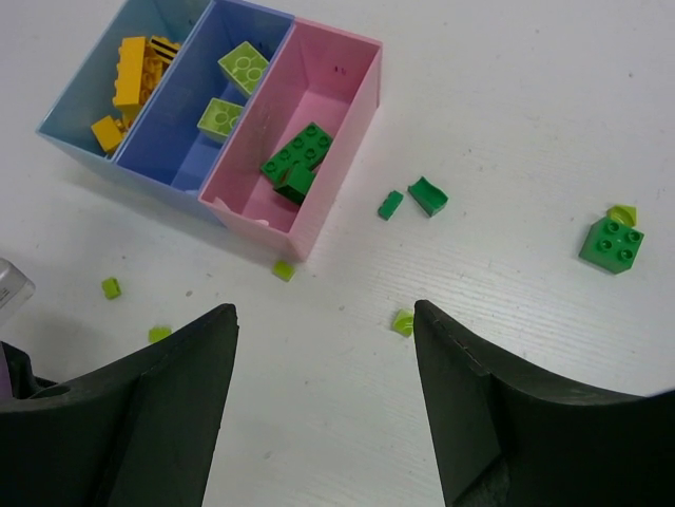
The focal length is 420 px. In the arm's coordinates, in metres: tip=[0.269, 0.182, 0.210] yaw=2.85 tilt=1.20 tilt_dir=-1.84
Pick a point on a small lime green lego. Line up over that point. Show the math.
Small lime green lego: at (402, 324)
Spot straight below the gripper: (353, 357)
Error right in the picture ≈ 0.039 m
Error up in the picture ≈ 0.023 m
Picture right, in the arm's axes = (cos(yaw), sin(yaw)) = (cos(2.85), sin(2.85)) = (-0.958, 0.287)
Picture up, in the arm's axes = (-sin(yaw), cos(yaw)) = (-0.287, -0.958)
Move = error right × picture right + error up × picture up = 0.039 × (-0.958, 0.287) + 0.023 × (-0.287, -0.958) = (-0.044, -0.011) m
New position = tip + move = (0.269, 0.182) + (-0.044, -0.011) = (0.225, 0.171) m
Length of the move = √((-0.044)² + (-0.011)²) = 0.045 m
Lined up before the move (within 0.02 m)? 0.045 ≥ 0.02, so no
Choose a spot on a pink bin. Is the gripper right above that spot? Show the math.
Pink bin: at (322, 79)
Spot straight below the gripper: (353, 357)
Error right in the picture ≈ -0.021 m
Error up in the picture ≈ 0.242 m
Picture right, in the arm's axes = (cos(yaw), sin(yaw)) = (cos(2.85), sin(2.85)) = (-0.958, 0.287)
Picture up, in the arm's axes = (-sin(yaw), cos(yaw)) = (-0.287, -0.958)
Move = error right × picture right + error up × picture up = -0.021 × (-0.958, 0.287) + 0.242 × (-0.287, -0.958) = (-0.049, -0.238) m
New position = tip + move = (0.269, 0.182) + (-0.049, -0.238) = (0.220, -0.056) m
Length of the move = √((-0.049)² + (-0.238)²) = 0.243 m
Lined up (within 0.02 m)? 0.243 ≥ 0.02, so no
